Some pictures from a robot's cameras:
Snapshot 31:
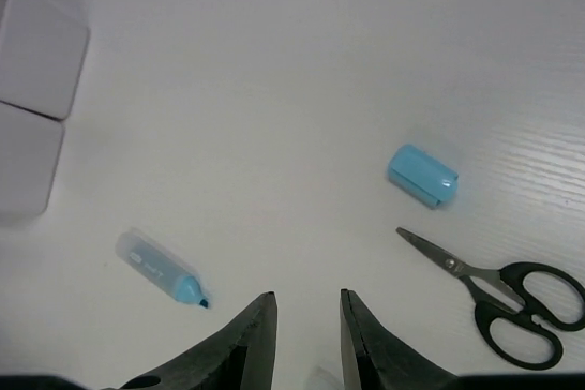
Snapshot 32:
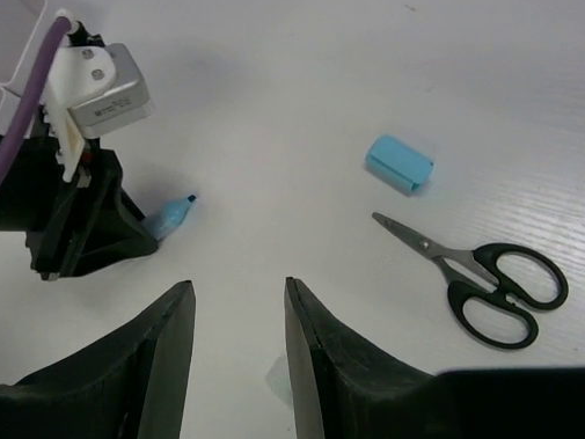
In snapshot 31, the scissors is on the right.
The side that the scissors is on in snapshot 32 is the right.
